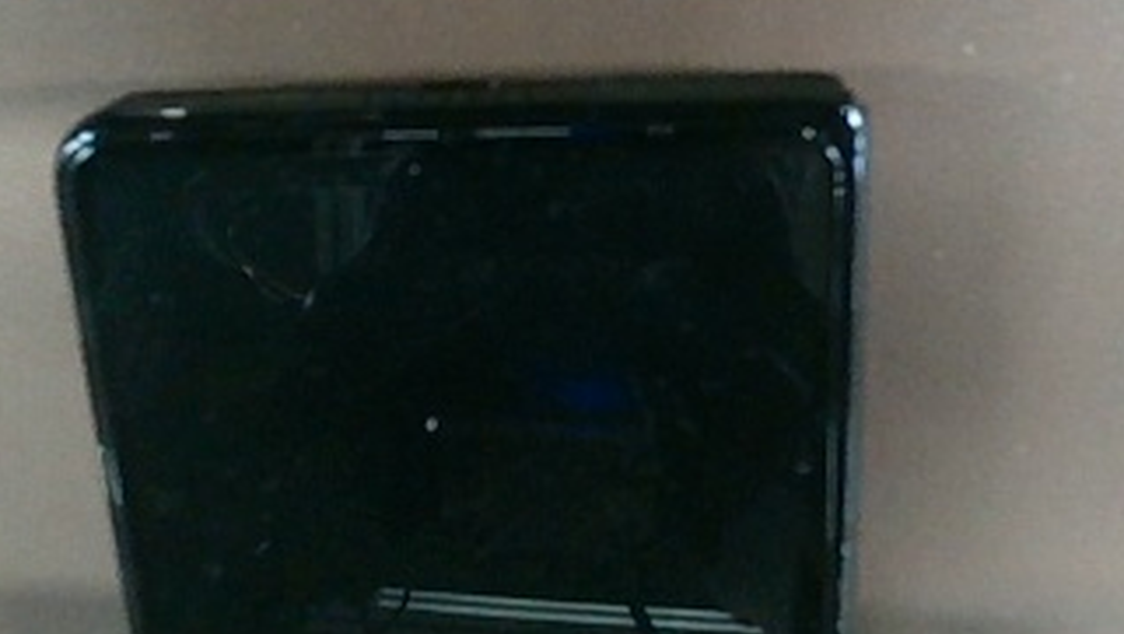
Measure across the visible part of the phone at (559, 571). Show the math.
True span ≈ 7.1 cm
Endpoints: (123, 575), (845, 569)
Span in pixels = √((845 - 123)² + (575 - 569)²) = 722 px
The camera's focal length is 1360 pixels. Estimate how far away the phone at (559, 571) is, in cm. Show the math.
Depth = focal length × true span / span in pixels = 1360 × 7.1 / 722 = 13.4 cm
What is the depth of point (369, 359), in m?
0.126
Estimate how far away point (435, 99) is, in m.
0.121
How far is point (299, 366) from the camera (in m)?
0.126
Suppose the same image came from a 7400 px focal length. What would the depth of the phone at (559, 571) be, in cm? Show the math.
Depth = focal length × true span / span in pixels = 7400 × 7.1 / 722 = 72.8 cm
